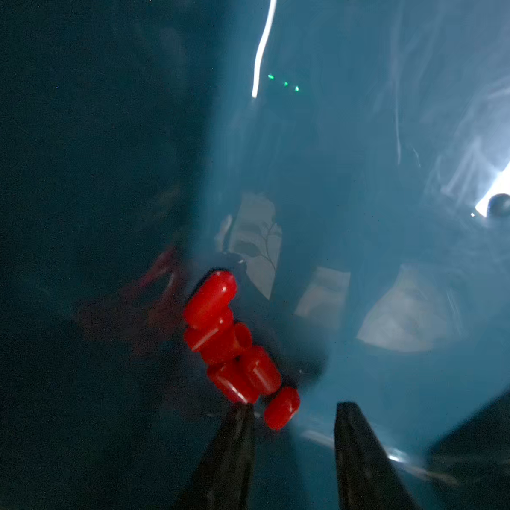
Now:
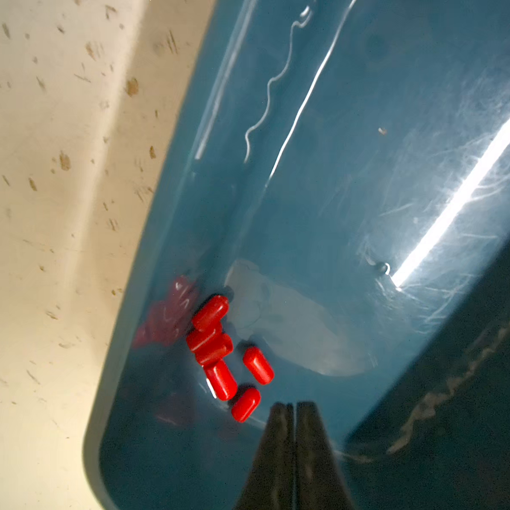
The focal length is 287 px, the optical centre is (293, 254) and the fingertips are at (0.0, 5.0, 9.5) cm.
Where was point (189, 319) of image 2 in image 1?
[181, 310]
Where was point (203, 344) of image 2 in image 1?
[208, 342]
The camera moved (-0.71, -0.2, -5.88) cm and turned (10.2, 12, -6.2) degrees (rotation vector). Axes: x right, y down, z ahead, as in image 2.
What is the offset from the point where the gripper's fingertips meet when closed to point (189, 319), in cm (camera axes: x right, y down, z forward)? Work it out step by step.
Match in image 1: (181, 310)
Lens distortion: small
Corrected for the turn = (181, 310) rotated by (-10.2, -12, 6.2) degrees = (86, 358)
Disparity in x = 86 - 189 = -103 px
Pixels from centre = 86 - 293 = -207 px
Depth = (focal length · move right - pixels from centre · move ahead) / disparity = (287 · (-0.71) - (-207) · (-5.88)) / (-103) = (-203.77 - 1217.16) / (-103) = -1420.93 / (-103) = 13.8 cm
Right of the camera ≈ -5.0 cm
Down from the camera ≈ 2.9 cm
From the fingertips = (right, down, depth) - fingertips = (-5.0, 2.9, 13.8) - (0.0, 5.0, 9.5) = (-5.0, -2.1, 4.3) cm
Would closing now pinch that exact spot? no
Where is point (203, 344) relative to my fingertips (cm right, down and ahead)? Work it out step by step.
Match in image 1: (208, 342)
Lens distortion: small
Corrected for the turn = (208, 342) rotated by (-10.2, -12, 6.2) degrees = (113, 399)
Disparity in x = 113 - 203 = -90 px
Pixels from centre = 113 - 293 = -180 px
Depth = (focal length · move right - pixels from centre · move ahead) / disparity = (287 · (-0.71) - (-180) · (-5.88)) / (-90) = (-203.77 - 1058.4) / (-90) = -1262.17 / (-90) = 14.0 cm
Right of the camera ≈ -4.4 cm
Down from the camera ≈ 4.1 cm
From the fingertips = (right, down, depth) - fingertips = (-4.4, 4.1, 14.0) - (0.0, 5.0, 9.5) = (-4.4, -0.9, 4.5) cm
Would closing now pinch that exact spot? no
